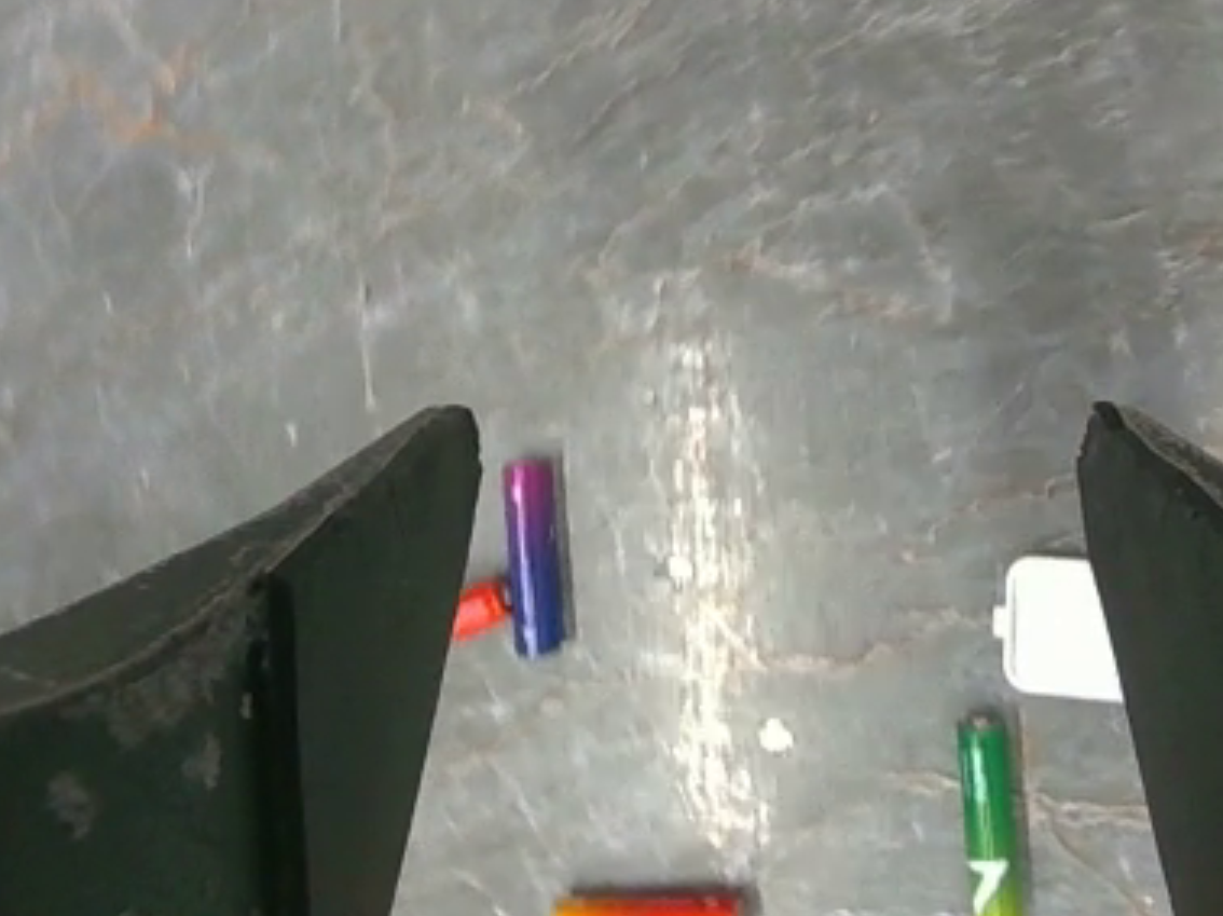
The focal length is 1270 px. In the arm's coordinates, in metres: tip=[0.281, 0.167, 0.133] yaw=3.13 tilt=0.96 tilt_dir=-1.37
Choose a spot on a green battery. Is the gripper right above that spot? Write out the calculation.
Green battery: pixel (978, 739)
Spot straight below the gripper: (937, 391)
Offset right in the image: about 0.009 m
Offset up in the image: about -0.071 m
Image right, in the arm's axes = (cos(yaw), sin(yaw)) = (cos(3.13), sin(3.13)) = (-1.000, 0.012)
Image up, in the arm's axes = (-sin(yaw), cos(yaw)) = (-0.012, -1.000)
Move = offset right * image right + offset up * image up = 0.009 * (-1.000, 0.012) + (-0.071) * (-0.012, -1.000) = (-0.008, 0.071) m
New position = tip + move = (0.281, 0.167) + (-0.008, 0.071) = (0.273, 0.238) m
Distance to move = sqrt((-0.008)^2 + 0.071^2) = 0.071 m
Lined up (within 0.02 m)? 0.071 >= 0.02, so no
